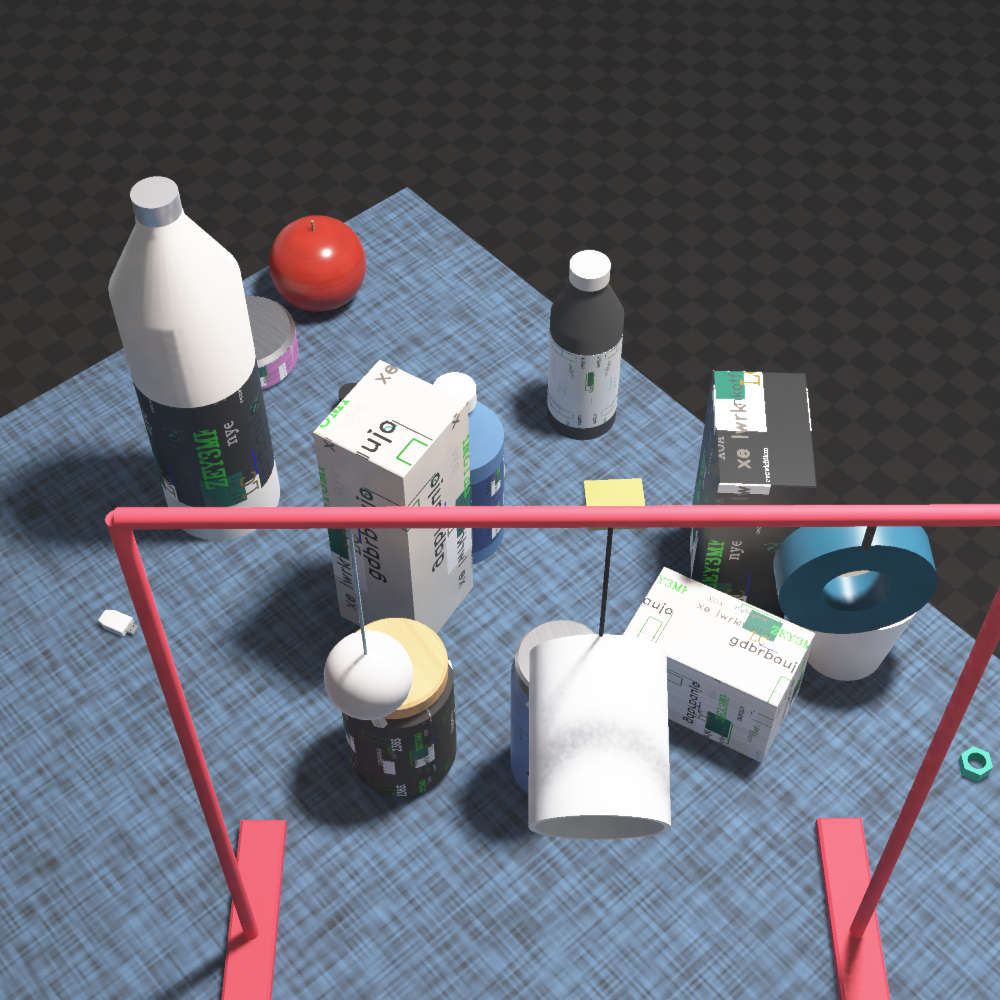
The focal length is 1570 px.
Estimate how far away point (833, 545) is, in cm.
67.6
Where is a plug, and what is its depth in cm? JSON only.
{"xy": [117, 623], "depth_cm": 115.3}
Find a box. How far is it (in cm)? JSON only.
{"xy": [751, 470], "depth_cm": 102.2}
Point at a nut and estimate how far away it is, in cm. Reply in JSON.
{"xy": [978, 757], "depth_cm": 108.6}
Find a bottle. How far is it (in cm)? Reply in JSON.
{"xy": [192, 360], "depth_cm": 104.9}
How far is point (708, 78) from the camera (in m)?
2.812
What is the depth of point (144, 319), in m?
1.023
